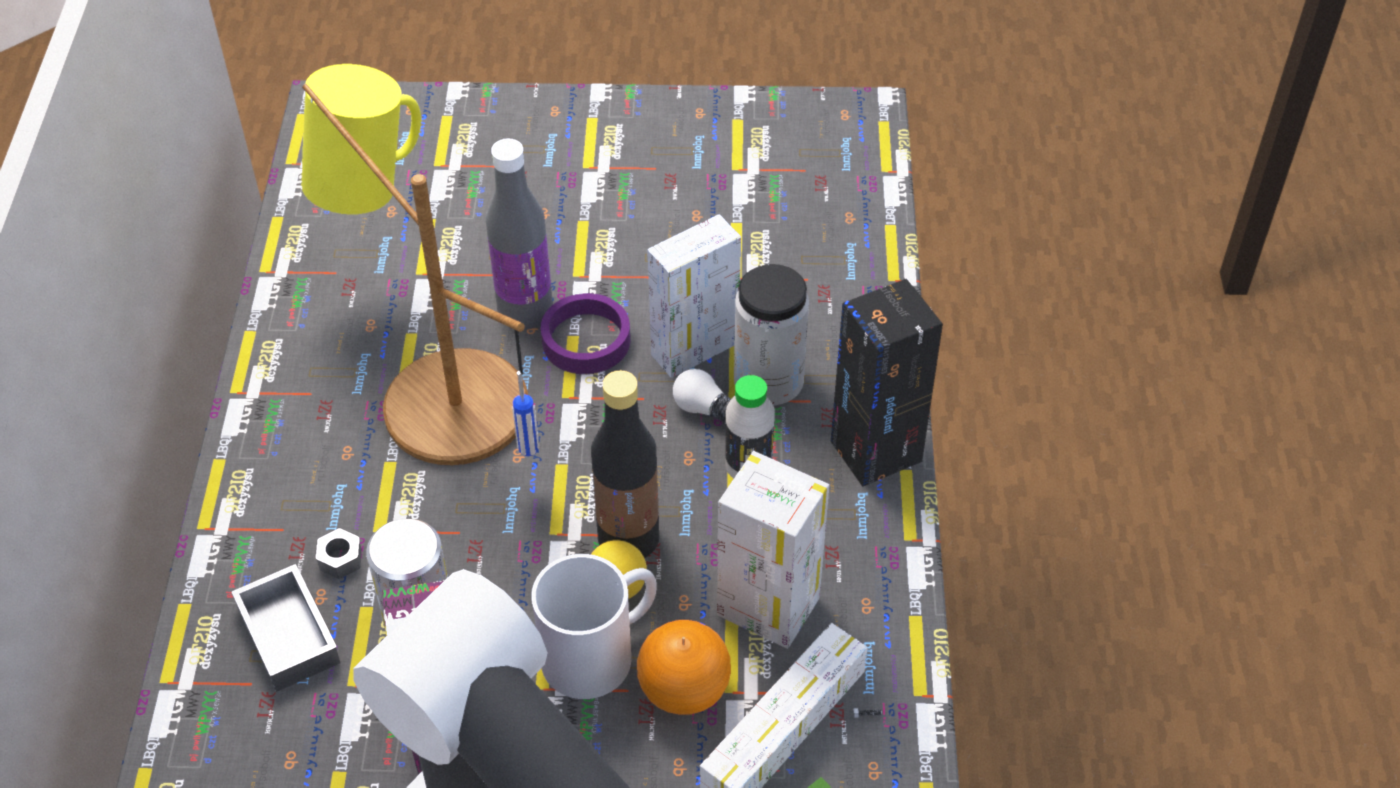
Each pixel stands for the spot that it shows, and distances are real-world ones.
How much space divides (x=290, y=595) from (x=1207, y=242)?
83.48 inches

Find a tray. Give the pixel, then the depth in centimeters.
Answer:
(286, 628), 168.9 centimeters

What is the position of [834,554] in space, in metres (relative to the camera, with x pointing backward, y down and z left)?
(-1.744, 0.154, -0.129)

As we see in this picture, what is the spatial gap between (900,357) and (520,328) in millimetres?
348

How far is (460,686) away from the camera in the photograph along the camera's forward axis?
1.23 metres

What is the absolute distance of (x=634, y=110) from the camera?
2151 millimetres

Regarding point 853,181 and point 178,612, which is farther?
point 853,181

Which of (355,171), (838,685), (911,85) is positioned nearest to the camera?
(838,685)

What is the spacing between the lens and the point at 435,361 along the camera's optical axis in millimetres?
1883

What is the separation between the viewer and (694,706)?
5.225 feet

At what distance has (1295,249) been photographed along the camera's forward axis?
10.819 feet

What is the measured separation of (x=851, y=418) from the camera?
1.75m

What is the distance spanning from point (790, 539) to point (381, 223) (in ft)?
2.38

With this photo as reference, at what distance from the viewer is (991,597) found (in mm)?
2819

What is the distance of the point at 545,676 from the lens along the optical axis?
1.65m

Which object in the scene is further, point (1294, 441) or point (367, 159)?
point (1294, 441)

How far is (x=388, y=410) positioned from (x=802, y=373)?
423 millimetres

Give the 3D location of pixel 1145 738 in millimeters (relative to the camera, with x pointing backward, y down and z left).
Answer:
(-2662, 506, -654)
